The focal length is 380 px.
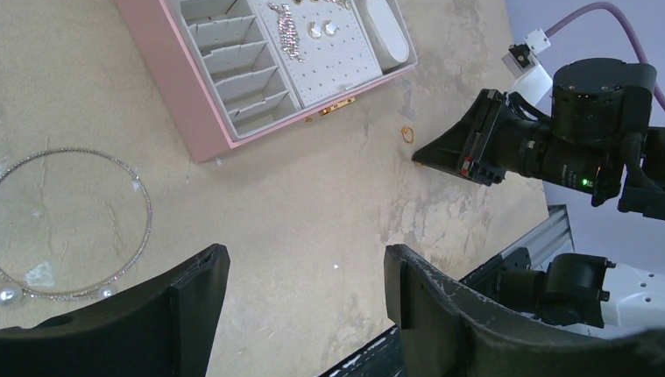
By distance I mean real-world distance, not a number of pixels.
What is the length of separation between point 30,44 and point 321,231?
282 millimetres

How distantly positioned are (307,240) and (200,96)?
7.24 inches

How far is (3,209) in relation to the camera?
9.52 inches

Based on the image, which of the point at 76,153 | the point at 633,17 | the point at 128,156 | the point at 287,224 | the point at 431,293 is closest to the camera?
the point at 431,293

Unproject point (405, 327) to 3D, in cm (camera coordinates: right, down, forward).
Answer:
(2.4, 4.6, 12.4)

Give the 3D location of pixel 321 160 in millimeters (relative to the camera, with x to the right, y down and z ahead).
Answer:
(-12, -30, 403)

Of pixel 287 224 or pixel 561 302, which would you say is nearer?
pixel 287 224

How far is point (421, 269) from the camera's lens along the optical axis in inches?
4.42

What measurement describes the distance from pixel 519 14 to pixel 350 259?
0.64 m

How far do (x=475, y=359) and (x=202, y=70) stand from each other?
23.7 cm

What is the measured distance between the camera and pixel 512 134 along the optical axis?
0.39m

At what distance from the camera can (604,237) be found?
0.72m

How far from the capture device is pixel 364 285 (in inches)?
16.75

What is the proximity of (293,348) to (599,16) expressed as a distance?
2.394 ft

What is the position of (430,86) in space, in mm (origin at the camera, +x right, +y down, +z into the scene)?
(139, -145, 534)

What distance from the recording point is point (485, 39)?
0.64 m

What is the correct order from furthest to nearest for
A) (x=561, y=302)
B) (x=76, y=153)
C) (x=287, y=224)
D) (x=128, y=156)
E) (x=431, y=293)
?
1. (x=561, y=302)
2. (x=287, y=224)
3. (x=128, y=156)
4. (x=76, y=153)
5. (x=431, y=293)

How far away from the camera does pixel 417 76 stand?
0.52 m

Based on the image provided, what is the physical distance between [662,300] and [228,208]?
18.77 inches

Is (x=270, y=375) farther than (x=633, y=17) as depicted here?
No

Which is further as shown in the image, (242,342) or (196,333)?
(242,342)

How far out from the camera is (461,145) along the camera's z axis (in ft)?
1.45

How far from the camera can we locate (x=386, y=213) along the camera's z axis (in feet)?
1.50
